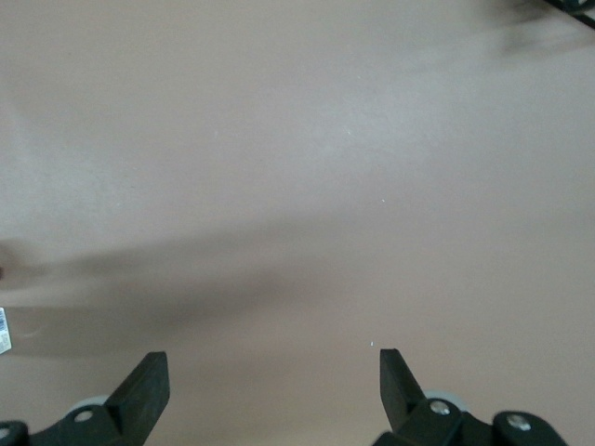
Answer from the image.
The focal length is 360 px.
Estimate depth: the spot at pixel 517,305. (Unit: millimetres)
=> 546 mm
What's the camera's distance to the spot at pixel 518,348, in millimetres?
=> 556 mm
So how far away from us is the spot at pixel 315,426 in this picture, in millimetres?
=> 593 mm
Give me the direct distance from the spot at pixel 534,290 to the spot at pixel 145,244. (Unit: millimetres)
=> 601 mm
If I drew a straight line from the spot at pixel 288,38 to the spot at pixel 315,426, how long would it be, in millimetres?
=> 607 mm
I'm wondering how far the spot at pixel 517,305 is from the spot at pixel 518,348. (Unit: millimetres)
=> 72 mm
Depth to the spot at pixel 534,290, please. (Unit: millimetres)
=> 541 mm
